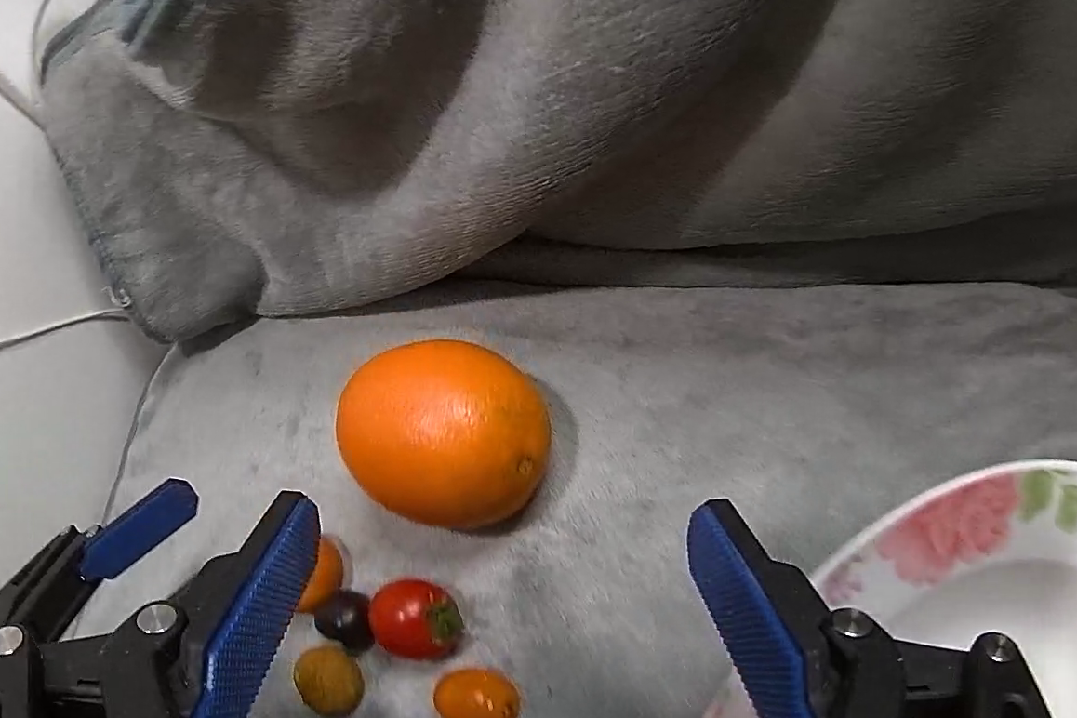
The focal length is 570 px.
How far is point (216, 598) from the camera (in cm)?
8.0
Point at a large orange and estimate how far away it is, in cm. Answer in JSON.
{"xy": [445, 431], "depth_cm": 16.8}
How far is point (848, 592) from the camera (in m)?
0.120
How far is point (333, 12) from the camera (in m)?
0.140
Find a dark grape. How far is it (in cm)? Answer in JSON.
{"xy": [341, 619], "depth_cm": 19.8}
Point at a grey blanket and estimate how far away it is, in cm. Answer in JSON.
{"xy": [801, 23], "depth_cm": 10.4}
